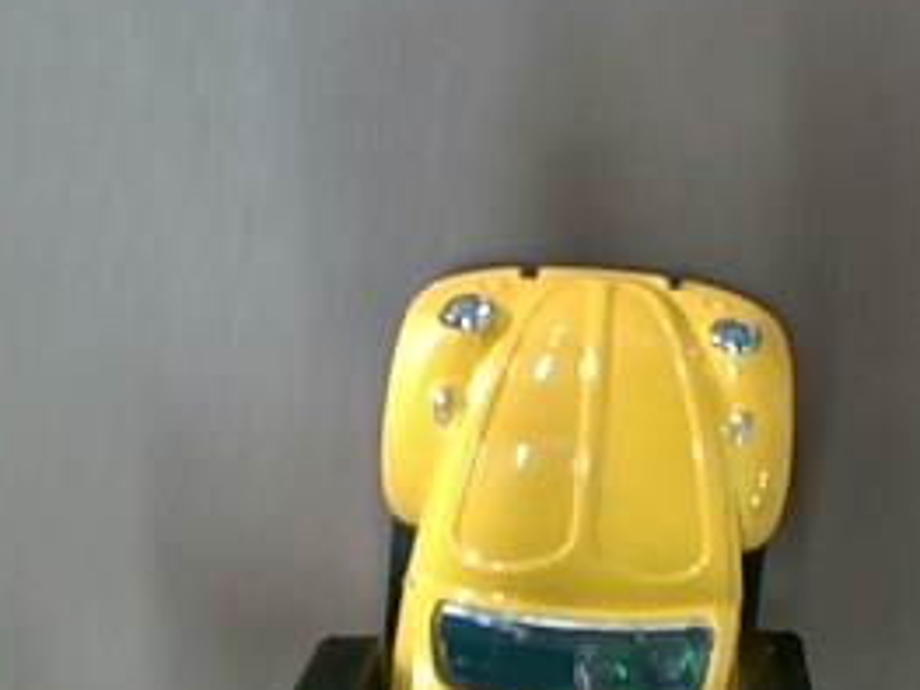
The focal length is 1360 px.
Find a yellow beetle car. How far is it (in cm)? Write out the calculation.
Pixel: (585, 432)
Edges: (393, 639), (735, 658)
Size in pixels = √((735 - 393)² + (658 - 639)²) = 343 px
Physical size ≈ 3.5 cm
Depth = focal length × physical size / size in pixels = 1360 × 3.5 / 343 = 13.9 cm
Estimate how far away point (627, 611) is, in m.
0.136
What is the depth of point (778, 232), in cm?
16.5
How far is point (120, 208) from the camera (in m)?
0.162
